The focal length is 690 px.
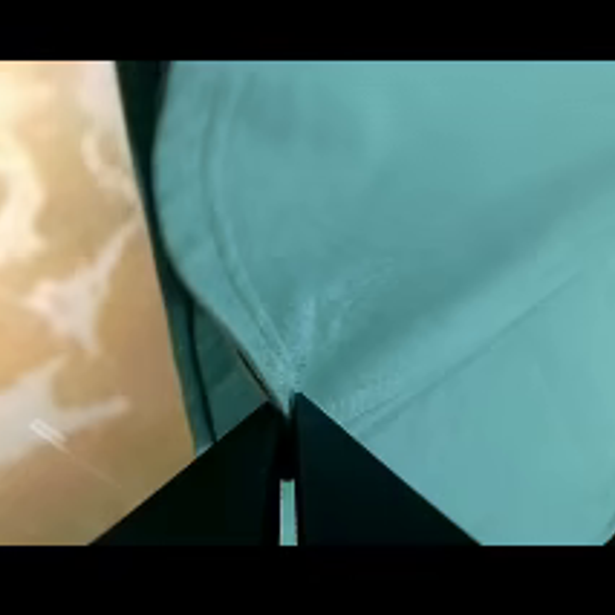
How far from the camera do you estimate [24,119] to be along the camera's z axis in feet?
0.473

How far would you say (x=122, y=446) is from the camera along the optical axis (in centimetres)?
17.7

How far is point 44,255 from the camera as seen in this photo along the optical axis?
0.503 ft

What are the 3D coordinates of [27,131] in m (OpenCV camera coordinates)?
(-0.059, -0.037, 0.145)

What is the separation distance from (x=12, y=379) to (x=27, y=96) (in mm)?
62

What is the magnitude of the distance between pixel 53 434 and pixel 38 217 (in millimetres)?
52

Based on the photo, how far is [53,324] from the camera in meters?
0.158

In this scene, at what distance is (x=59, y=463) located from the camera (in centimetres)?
16.6

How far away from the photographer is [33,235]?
15.0cm

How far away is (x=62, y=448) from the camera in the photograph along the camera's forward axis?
0.544ft

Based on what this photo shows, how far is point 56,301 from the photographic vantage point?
0.157 m

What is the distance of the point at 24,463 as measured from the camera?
16.0 cm

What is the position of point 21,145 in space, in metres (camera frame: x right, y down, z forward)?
(-0.060, -0.034, 0.145)

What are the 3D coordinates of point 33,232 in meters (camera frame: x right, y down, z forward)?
(-0.060, -0.016, 0.150)
